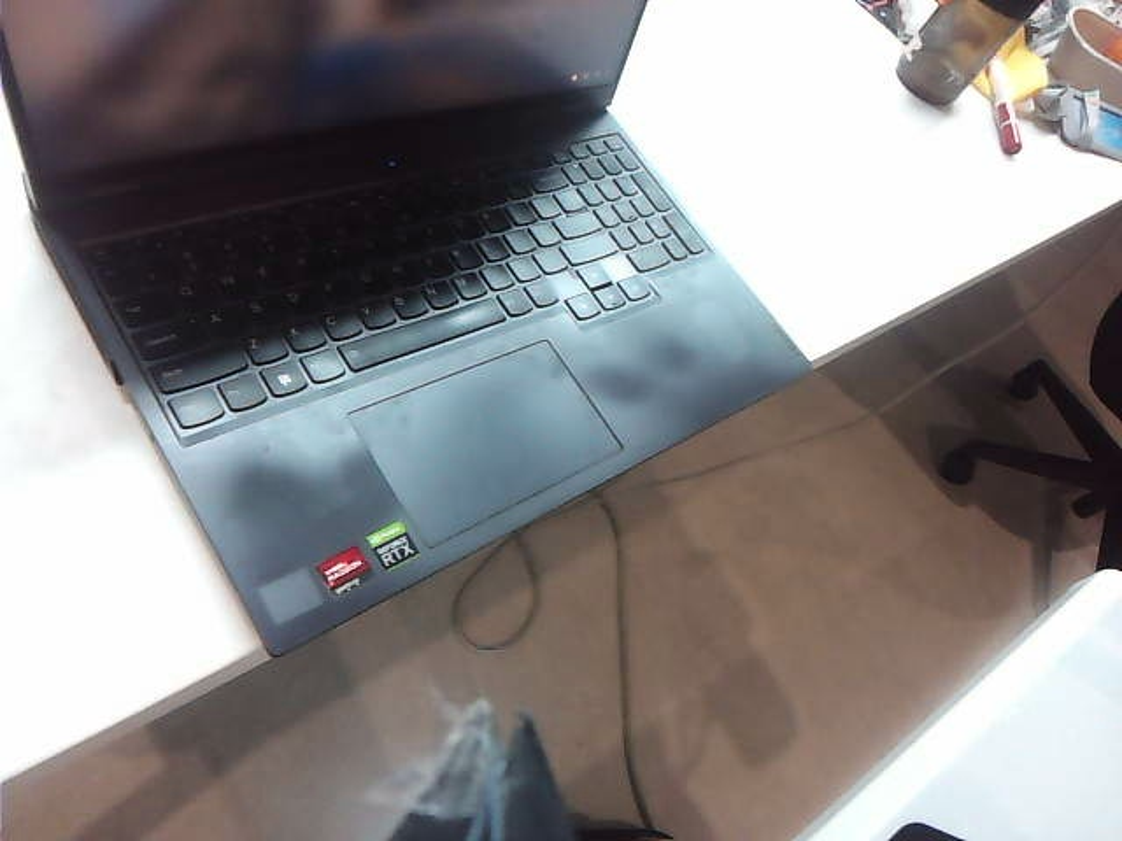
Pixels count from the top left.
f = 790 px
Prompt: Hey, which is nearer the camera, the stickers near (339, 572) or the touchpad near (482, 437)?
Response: The stickers

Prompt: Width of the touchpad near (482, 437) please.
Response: 7.5 centimeters

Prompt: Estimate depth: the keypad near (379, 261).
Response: 42.4 centimeters

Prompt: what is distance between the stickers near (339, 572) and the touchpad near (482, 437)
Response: 9.6 centimeters

